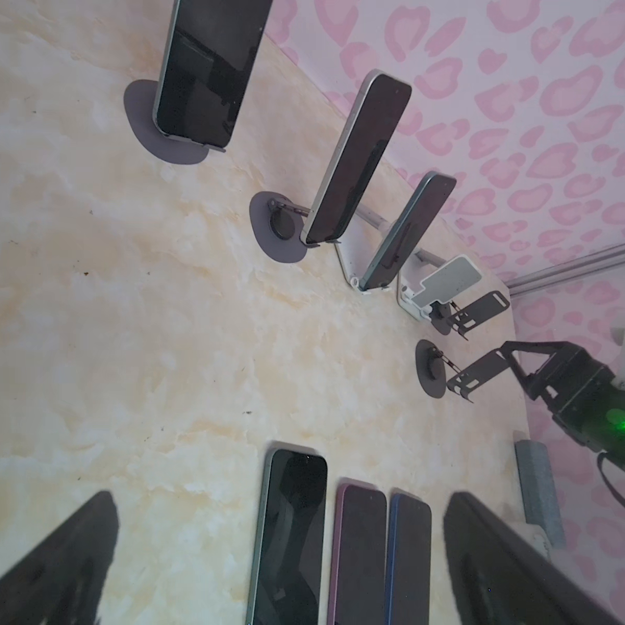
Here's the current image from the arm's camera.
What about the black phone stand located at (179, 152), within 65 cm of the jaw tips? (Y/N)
Y

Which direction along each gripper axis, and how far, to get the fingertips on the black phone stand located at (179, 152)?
left by 9.9 cm / up by 6.3 cm / forward by 30.8 cm

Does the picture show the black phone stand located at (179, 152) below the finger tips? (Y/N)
N

